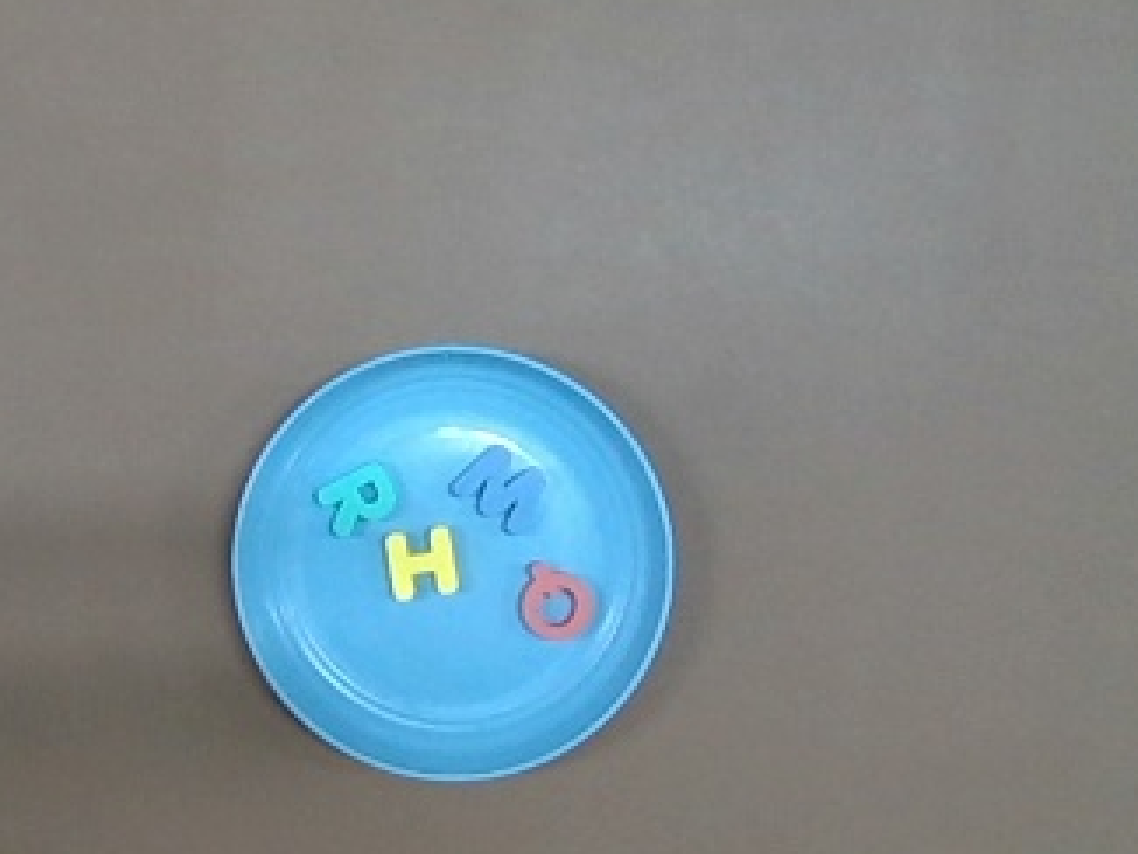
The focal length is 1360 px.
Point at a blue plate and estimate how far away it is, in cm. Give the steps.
Position in the image: (449, 523)
Opposite edges: (232, 563), (674, 563)
Size in pixels = 674 − 232 = 442 px
True size ≈ 19.9 cm
Depth = focal length × true size / size in pixels = 1360 × 19.9 / 442 = 61.2 cm
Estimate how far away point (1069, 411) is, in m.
0.62
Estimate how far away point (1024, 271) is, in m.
0.61
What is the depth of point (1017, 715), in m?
0.62
